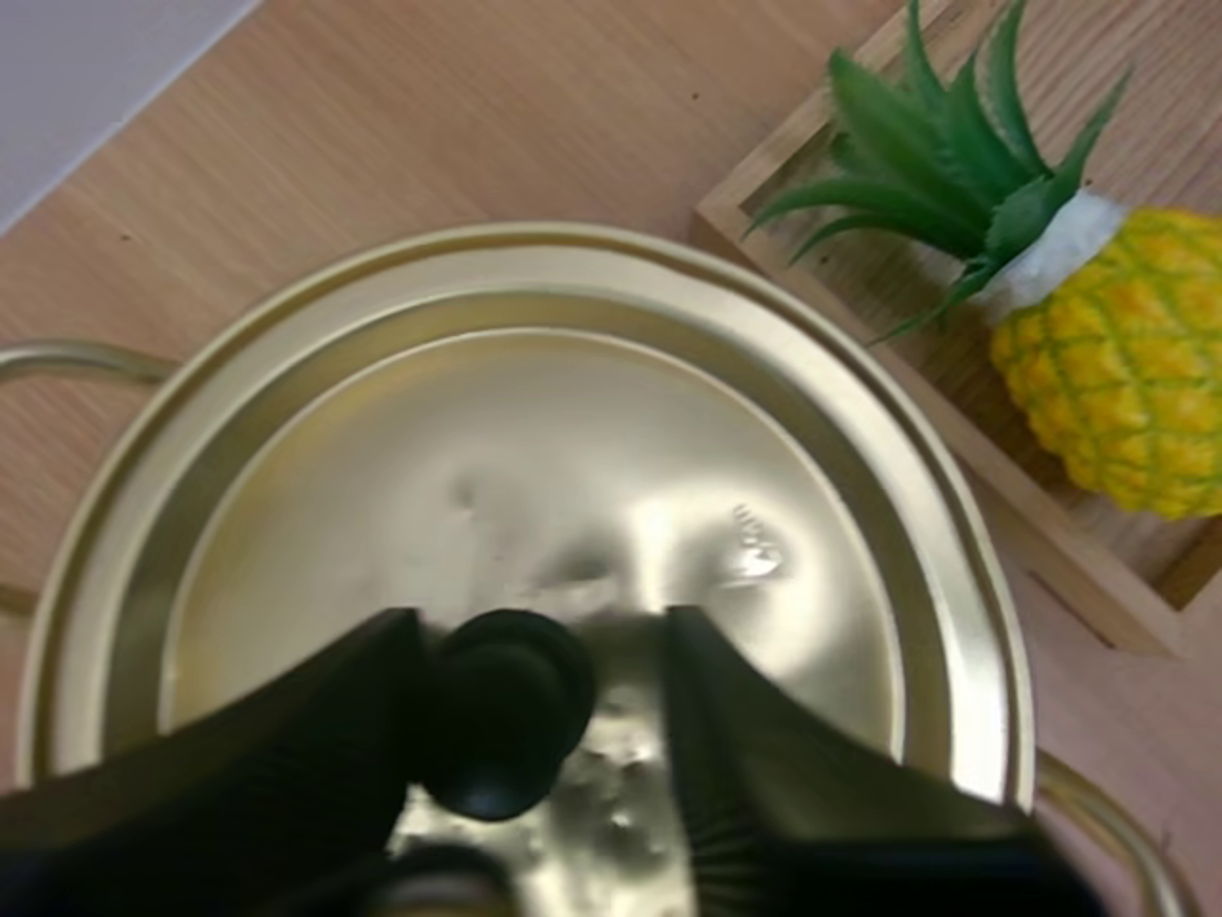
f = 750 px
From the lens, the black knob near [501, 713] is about 10cm away.
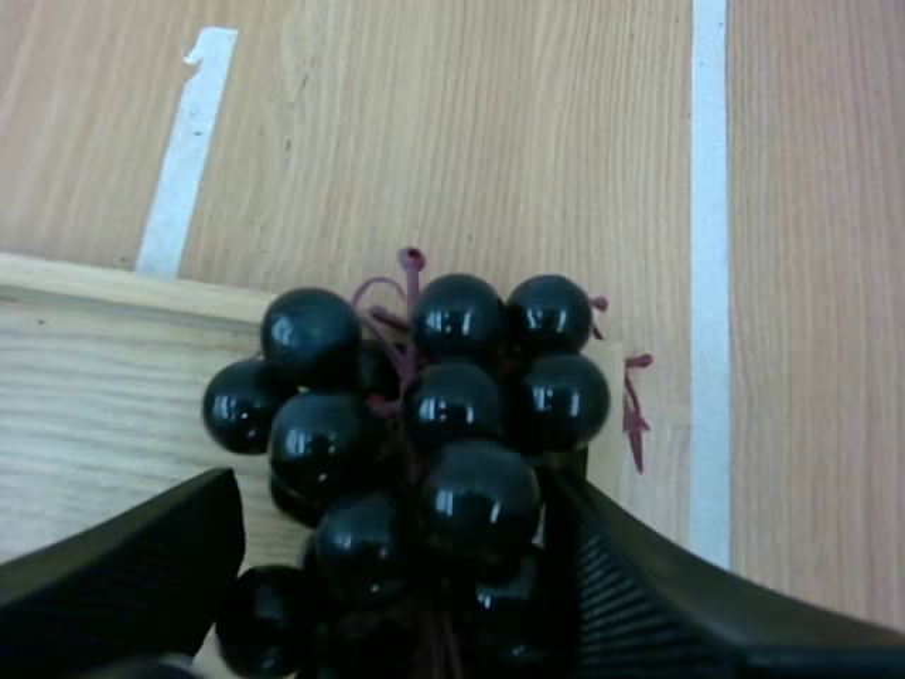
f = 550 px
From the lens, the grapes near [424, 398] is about 10cm away.
